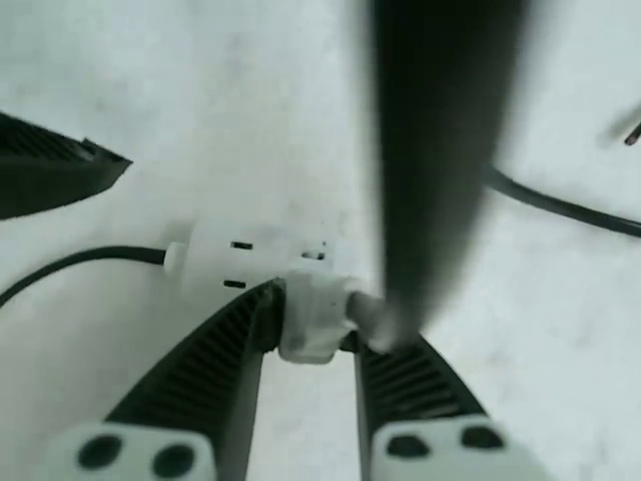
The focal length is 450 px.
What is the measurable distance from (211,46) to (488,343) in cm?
15.7

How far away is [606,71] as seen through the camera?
0.555 ft

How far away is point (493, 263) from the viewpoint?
0.165 metres

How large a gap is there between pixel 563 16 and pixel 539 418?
147 millimetres

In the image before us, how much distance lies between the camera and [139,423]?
0.079m

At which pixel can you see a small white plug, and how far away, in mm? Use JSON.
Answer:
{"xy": [313, 314], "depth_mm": 117}

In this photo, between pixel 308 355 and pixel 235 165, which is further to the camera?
pixel 235 165

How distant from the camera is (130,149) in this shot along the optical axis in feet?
0.586

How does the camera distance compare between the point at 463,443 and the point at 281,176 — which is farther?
the point at 281,176

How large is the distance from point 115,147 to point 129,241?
0.038 meters

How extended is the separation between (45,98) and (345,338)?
15.6cm

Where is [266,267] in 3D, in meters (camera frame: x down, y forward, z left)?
(0.010, 0.138, 0.015)

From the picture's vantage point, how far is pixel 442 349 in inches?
6.29

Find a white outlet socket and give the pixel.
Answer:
(240,262)

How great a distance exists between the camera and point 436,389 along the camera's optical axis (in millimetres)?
89

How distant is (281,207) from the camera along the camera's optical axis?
17.3cm

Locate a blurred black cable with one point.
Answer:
[559,205]

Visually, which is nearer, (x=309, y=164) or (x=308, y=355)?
(x=308, y=355)

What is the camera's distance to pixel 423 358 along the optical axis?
0.098m

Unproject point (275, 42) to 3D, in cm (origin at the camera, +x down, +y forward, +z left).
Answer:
(-7.9, 18.8, 1.6)
